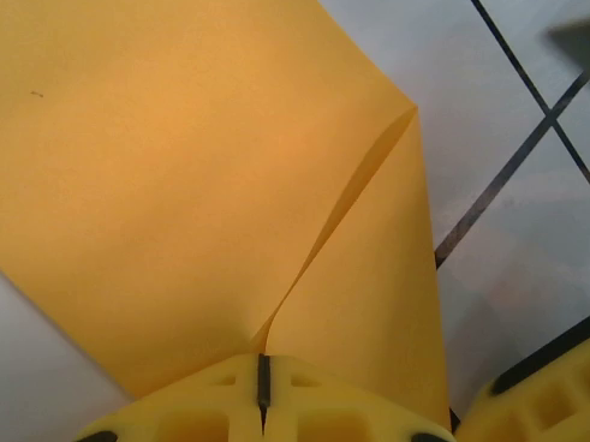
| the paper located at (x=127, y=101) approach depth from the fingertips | 0.03 m |
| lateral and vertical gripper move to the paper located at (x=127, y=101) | 0.03 m left, 0.05 m up |
